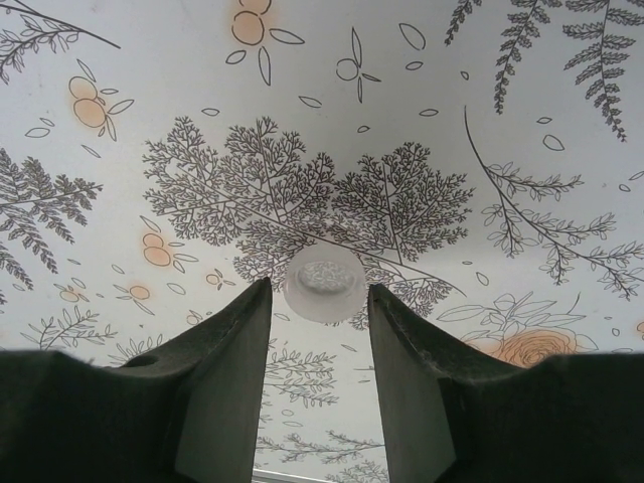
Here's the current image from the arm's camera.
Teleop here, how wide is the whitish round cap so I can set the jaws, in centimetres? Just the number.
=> 3.3
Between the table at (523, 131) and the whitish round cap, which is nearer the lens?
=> table
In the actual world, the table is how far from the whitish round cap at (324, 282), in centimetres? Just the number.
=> 9.0
